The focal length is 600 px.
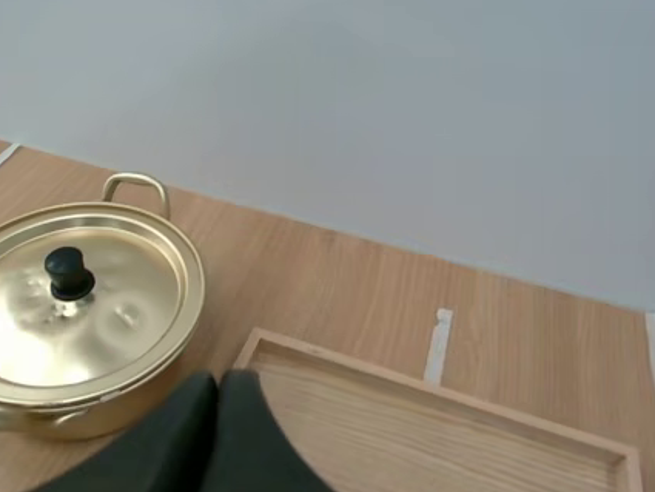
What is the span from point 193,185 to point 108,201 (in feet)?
0.426

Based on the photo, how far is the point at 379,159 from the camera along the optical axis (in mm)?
482

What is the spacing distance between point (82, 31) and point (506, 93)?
0.341 m

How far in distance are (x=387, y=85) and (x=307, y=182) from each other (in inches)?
4.66

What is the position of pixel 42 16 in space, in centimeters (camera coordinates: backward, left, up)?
(-48.1, 24.0, 19.3)

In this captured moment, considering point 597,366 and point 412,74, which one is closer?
point 412,74

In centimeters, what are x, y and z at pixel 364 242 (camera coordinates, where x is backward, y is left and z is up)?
(-53.5, -3.2, 0.3)

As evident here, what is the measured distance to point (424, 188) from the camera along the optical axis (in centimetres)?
48.8

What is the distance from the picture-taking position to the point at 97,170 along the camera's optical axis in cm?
57.4

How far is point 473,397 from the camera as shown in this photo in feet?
1.411

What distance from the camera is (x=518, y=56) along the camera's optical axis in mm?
399

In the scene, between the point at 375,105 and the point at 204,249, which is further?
the point at 204,249

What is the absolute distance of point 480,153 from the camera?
45.3 cm

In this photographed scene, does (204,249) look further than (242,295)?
Yes

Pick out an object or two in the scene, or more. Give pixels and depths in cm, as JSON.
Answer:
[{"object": "thin metal lid", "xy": [125, 307], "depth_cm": 36.5}]

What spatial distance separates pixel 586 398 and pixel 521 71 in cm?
23.5

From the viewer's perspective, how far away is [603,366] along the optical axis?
46.2 cm

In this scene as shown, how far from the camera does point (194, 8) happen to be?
43.9 centimetres
